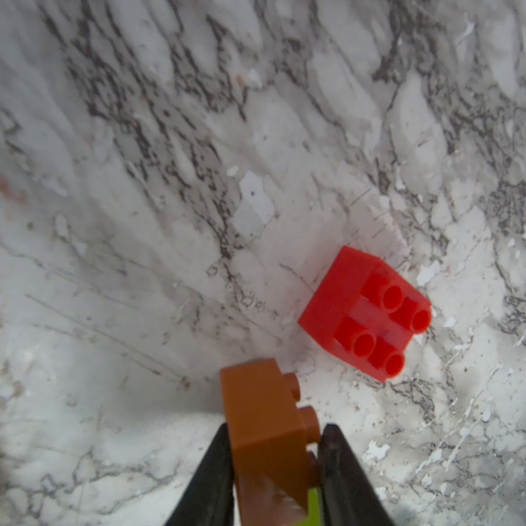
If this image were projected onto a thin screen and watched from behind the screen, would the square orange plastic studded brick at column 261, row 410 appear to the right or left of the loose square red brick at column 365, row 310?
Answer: right
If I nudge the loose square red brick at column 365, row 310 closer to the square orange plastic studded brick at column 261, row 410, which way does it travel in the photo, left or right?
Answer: left
